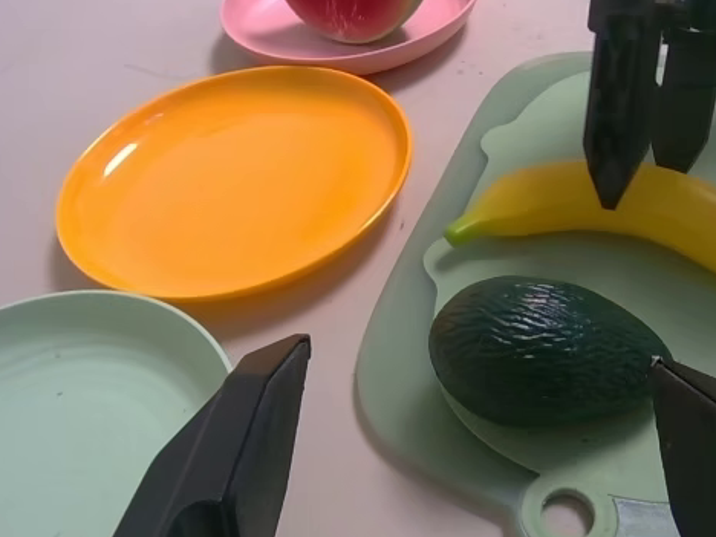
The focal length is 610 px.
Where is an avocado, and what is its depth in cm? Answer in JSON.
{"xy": [533, 352], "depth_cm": 20.3}
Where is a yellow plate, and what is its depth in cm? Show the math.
Pixel: (227, 187)
Edges: (60, 241), (408, 125)
Apparent size = sqrt((408 - 60)**2 + (241 - 125)**2) = 367 px
Actual size ~ 20.2 cm
Distance from the camera = focal length * actual size / apparent size = 610 * 20.2 / 367 = 33.6 cm
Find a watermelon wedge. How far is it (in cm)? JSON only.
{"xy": [349, 3], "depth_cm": 40.5}
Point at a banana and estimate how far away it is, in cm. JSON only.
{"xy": [672, 210], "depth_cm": 27.8}
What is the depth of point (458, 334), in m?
0.212
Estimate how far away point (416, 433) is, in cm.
25.0
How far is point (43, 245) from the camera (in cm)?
35.0
